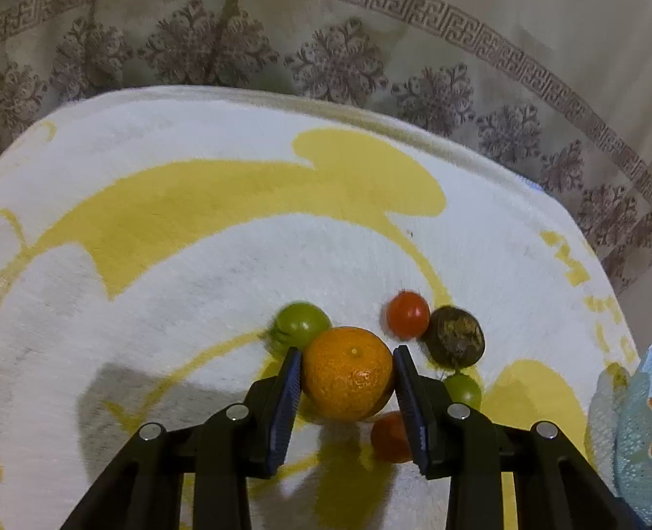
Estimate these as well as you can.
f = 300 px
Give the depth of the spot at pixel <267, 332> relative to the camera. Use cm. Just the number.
15.1

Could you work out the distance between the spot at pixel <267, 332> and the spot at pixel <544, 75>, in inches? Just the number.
20.2

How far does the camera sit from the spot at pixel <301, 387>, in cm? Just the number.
11.7

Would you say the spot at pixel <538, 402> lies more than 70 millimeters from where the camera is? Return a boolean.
true

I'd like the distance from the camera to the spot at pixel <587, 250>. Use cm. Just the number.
32.4

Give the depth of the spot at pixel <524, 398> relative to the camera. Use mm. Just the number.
161

